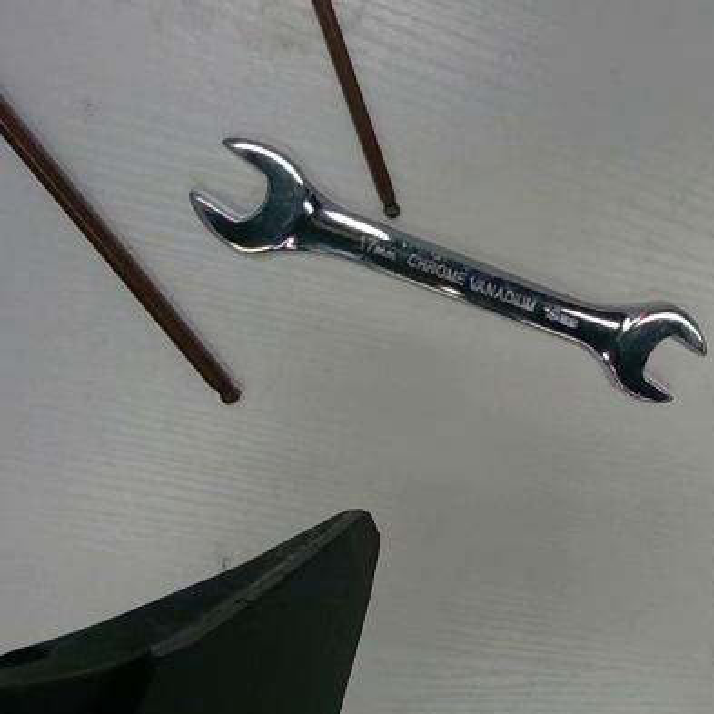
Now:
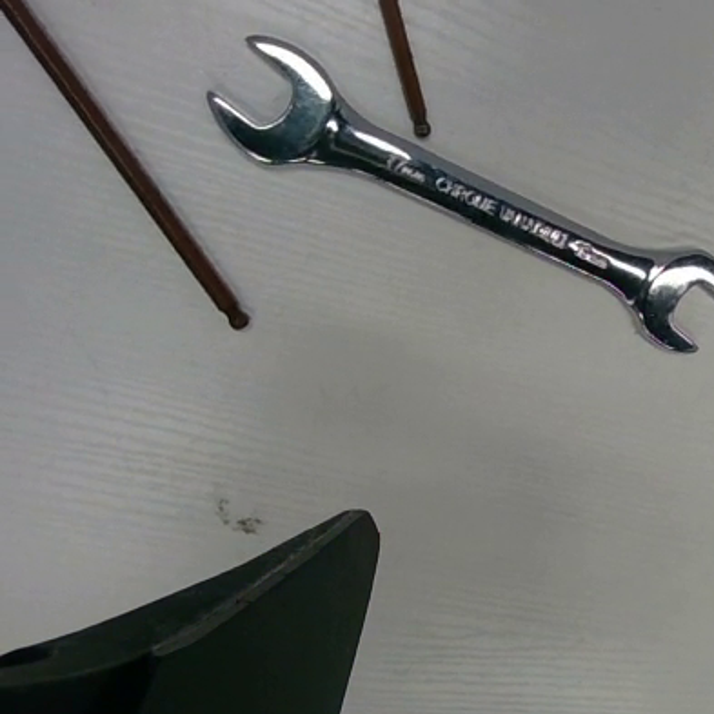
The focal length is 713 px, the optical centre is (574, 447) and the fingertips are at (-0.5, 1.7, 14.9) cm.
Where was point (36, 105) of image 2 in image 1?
[37, 214]
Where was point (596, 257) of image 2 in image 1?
[567, 316]
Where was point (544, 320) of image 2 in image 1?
[520, 379]
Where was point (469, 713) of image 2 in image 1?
out of view
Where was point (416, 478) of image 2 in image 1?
[406, 529]
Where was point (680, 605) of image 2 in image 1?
[674, 641]
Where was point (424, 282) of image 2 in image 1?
[402, 350]
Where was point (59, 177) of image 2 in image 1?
[59, 276]
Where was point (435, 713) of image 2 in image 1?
out of view
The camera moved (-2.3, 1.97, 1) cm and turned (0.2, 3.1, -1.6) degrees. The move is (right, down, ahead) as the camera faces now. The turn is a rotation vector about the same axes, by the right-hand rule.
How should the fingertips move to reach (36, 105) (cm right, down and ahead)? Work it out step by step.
In image 1: (37, 214)
Lens distortion: small
With the camera's turn undone = (37, 214) rotated by (-0.2, -3.1, 1.6) degrees = (-18, 191)
Parallax in y = 191 - 105 = 86 px
Pixels from centre = 191 - 447 = -256 px
Depth = (focal length · move down - pixels from centre · move ahead) / parallax = (713 · 1.97 - (-256) · 1) / 86 = (1404.61 - (-256)) / 86 = 1660.61 / 86 = 19.3 cm
Right of the camera ≈ -14.8 cm
Down from the camera ≈ -9.4 cm
Offset = (right, down, depth) - fingertips = (-14.8, -9.4, 19.3) - (-0.5, 1.7, 14.9) = (-14.3, -11.1, 4.4) cm
Between the fingers? no
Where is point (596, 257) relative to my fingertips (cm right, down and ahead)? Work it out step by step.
In image 1: (567, 316)
Lens distortion: small
With the camera's turn undone = (567, 316) rotated by (-0.2, -3.1, 1.6) degrees = (532, 318)
Parallax in x = 532 - 596 = -64 px
Pixels from centre = 532 - 574 = -42 px
Depth = (focal length · move right - pixels from centre · move ahead) / parallax = (713 · (-2.3) - (-42) · 1) / (-64) = (-1639.9 - (-42)) / (-64) = -1597.9 / (-64) = 25.0 cm
Right of the camera = (x - centre x) · depth / focal length = (596 - 574) · 25.0 / 713 = 0.8 cm
Down from the camera = (y - centre y) · depth / focal length = (257 - 447) · 25.0 / 713 = -6.7 cm
Offset = (right, down, depth) - fingertips = (0.8, -6.7, 25.0) - (-0.5, 1.7, 14.9) = (1.3, -8.4, 10.1) cm
Between the fingers? no
